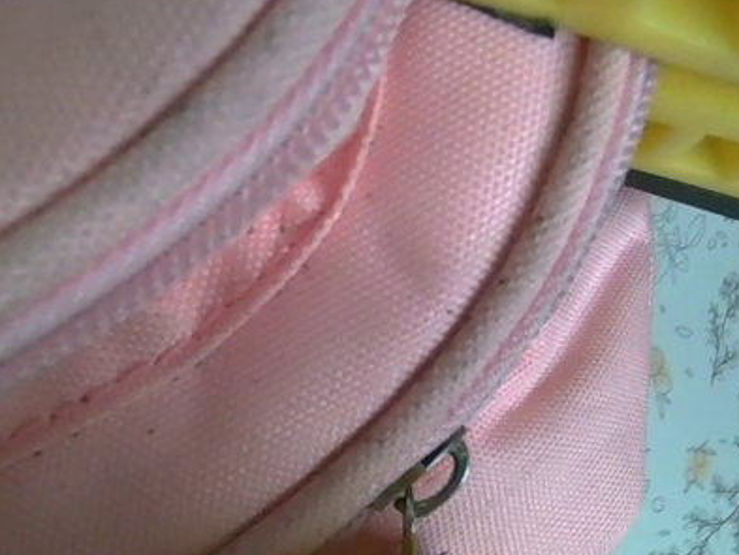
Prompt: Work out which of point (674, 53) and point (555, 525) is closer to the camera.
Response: point (674, 53)

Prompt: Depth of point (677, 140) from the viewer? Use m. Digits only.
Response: 0.086

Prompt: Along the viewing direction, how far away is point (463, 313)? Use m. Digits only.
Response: 0.078

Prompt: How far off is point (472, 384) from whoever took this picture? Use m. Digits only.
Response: 0.078

